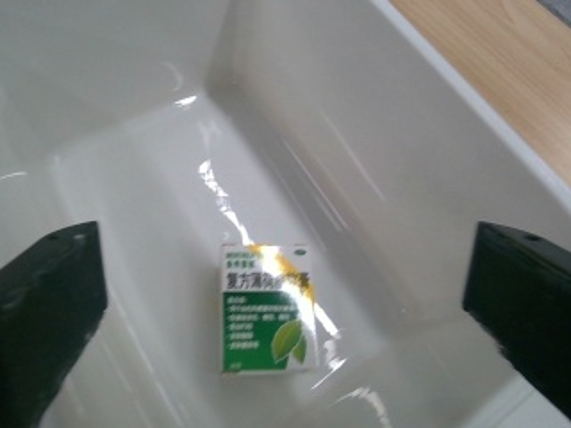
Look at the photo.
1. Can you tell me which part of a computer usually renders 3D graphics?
The graphics card (GPU)
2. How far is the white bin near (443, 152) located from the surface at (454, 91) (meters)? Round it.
approx. 0.03 m
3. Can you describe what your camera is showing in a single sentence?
Two dark gripper fingers are held over a glossy white bin with a small green and white box printed with Chinese characters and leaves lying inside it, and a wood-look surface shows in the top right corner.
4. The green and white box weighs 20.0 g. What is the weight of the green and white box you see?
The green and white box weighs 20.0 g.
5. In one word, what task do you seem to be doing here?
Picking
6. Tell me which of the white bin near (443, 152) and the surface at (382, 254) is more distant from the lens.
the surface at (382, 254)
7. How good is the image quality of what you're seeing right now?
The picture is slightly soft and low in resolution, with bright glare reflecting off the shiny plastic.
